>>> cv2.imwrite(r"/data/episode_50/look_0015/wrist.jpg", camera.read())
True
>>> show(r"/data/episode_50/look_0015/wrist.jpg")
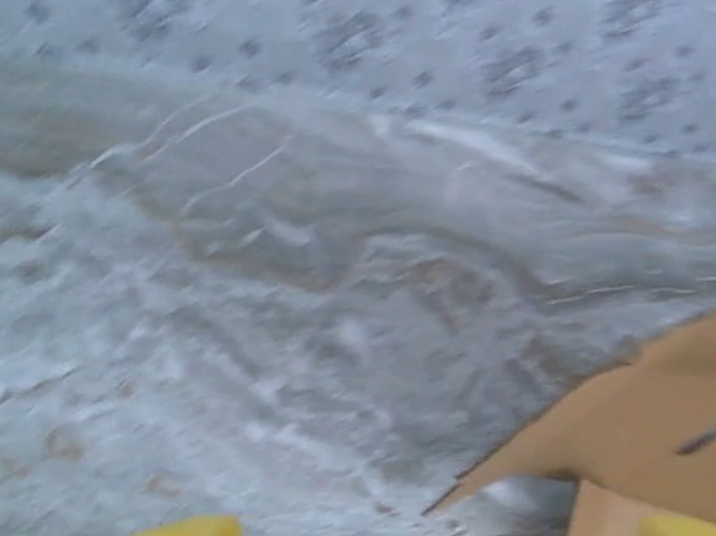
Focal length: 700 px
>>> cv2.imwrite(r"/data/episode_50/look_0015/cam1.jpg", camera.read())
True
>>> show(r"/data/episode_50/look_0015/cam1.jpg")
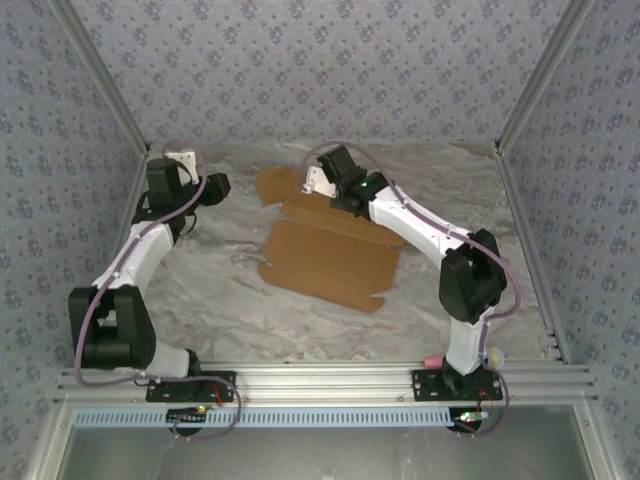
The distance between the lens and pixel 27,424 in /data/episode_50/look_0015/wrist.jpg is 29.8 cm.
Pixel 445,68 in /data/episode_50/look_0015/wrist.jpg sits 47.1 cm from the camera.
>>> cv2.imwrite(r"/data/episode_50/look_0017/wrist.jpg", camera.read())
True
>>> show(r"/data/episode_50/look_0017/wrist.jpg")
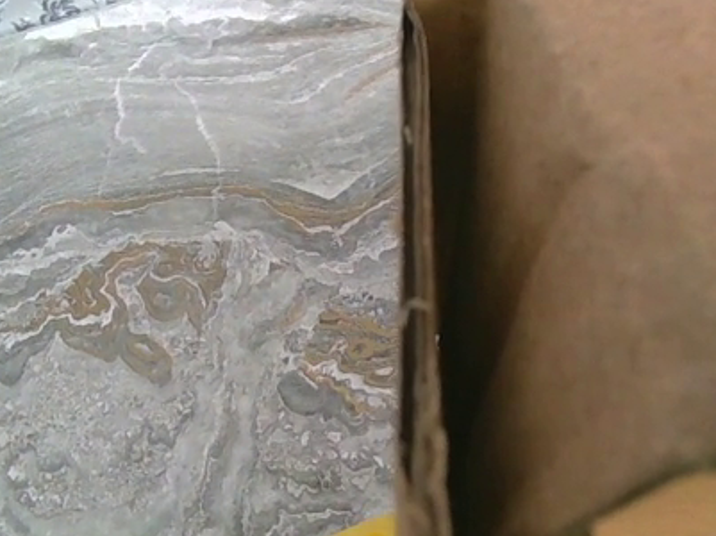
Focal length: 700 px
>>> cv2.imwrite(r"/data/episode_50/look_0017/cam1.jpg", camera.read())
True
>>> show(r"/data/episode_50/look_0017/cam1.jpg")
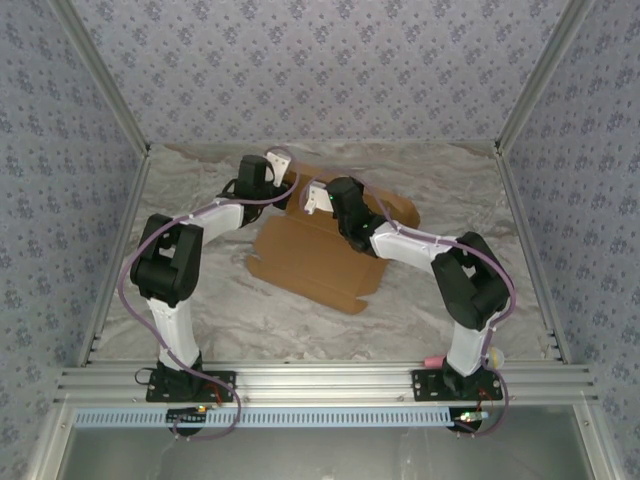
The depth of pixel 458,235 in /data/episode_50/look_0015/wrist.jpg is 42.6 cm.
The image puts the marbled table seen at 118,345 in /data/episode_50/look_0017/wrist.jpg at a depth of 21.7 cm.
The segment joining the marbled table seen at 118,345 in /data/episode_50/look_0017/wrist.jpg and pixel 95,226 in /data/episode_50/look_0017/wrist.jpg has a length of 4.6 cm.
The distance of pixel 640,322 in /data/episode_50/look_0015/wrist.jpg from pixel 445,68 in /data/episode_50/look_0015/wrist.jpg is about 21.0 cm.
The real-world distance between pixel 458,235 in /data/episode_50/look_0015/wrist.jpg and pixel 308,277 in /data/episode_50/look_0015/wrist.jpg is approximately 10.3 cm.
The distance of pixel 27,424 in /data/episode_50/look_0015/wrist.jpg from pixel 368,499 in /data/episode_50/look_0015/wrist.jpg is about 14.7 cm.
